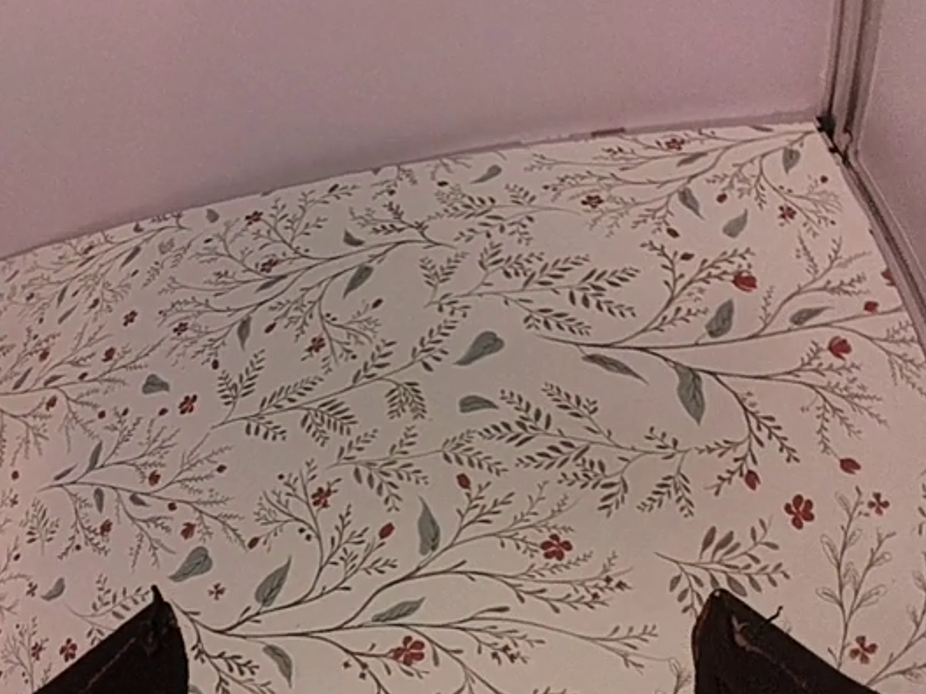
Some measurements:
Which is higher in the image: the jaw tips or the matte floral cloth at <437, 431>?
The matte floral cloth at <437, 431>
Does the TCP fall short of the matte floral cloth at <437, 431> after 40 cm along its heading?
No
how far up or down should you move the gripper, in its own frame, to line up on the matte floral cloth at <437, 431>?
Down by 11.1 cm
